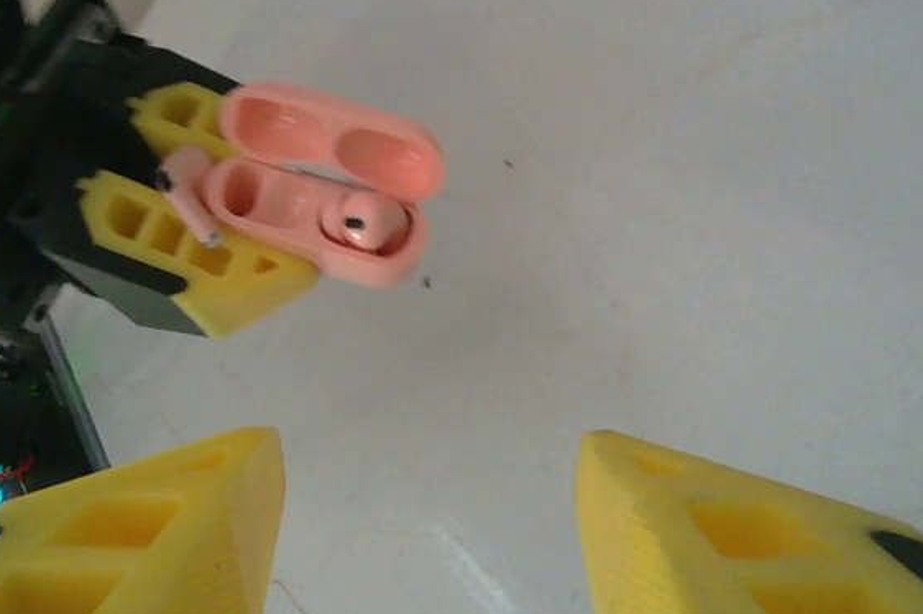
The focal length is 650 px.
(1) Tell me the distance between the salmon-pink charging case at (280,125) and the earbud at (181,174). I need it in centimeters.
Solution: 2.9
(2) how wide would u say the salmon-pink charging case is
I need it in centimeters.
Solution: 5.3
